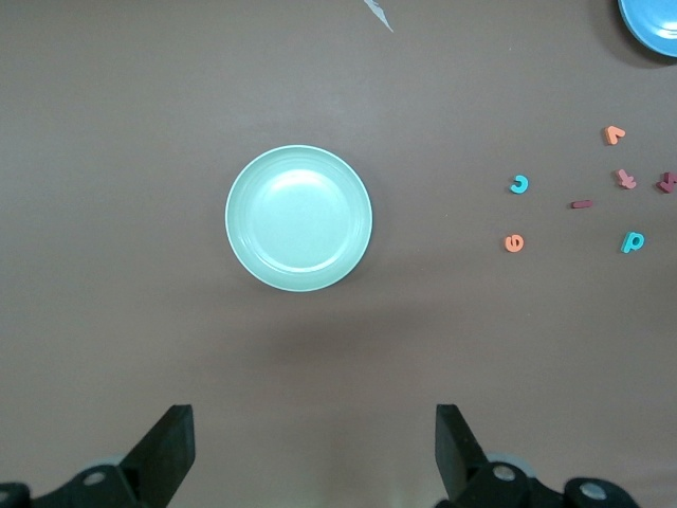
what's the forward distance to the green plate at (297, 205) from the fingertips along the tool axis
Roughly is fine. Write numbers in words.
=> forty-one centimetres
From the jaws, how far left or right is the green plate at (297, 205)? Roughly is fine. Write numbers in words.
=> left five centimetres
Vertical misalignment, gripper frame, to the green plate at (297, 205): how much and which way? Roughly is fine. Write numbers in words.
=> up ten centimetres
